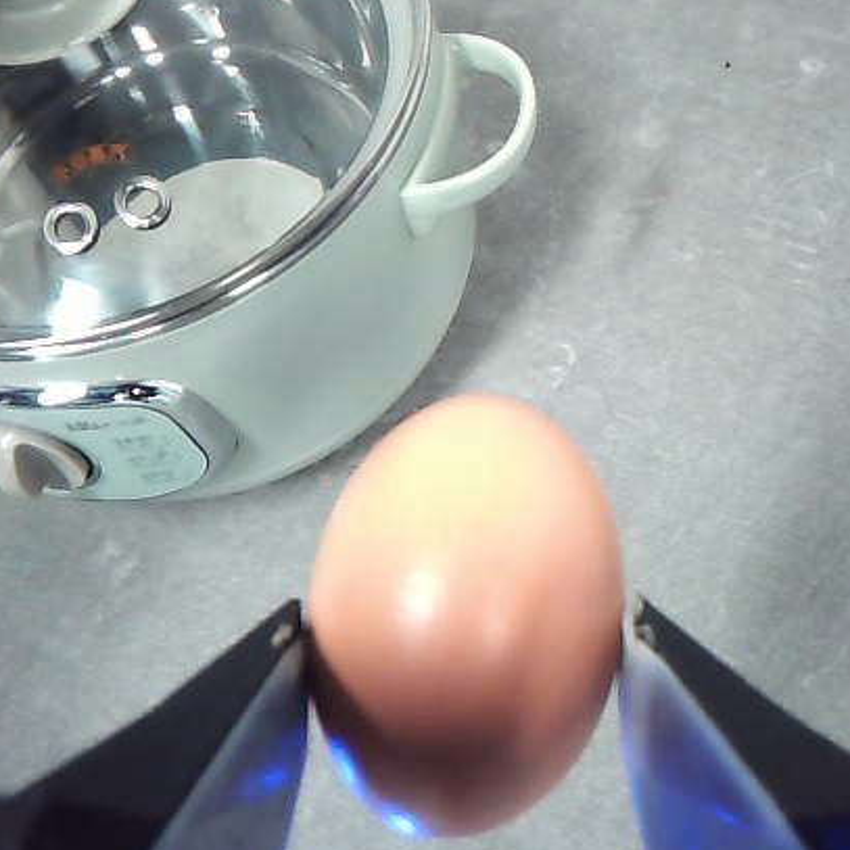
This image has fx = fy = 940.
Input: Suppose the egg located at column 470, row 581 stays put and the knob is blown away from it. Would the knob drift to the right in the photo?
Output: No.
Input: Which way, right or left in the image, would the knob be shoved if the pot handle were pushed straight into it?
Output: Left.
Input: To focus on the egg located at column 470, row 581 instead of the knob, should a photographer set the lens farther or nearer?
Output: Nearer.
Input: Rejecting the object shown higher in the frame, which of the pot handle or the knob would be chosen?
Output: The knob.
